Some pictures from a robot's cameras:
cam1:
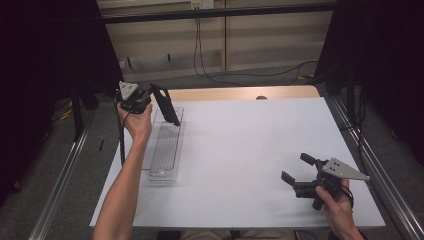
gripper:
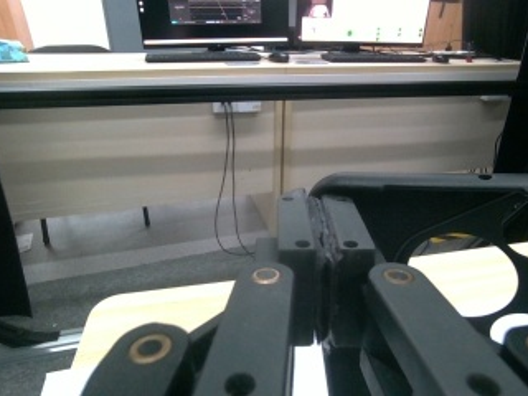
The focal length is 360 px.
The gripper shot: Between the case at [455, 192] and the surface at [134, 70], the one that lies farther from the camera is the surface at [134, 70].
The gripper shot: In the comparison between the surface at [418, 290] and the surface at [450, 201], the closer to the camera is the surface at [418, 290].
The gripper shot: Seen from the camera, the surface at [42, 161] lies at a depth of one hundred twenty-one centimetres.
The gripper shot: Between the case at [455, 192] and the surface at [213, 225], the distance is one hundred sixty-five centimetres.
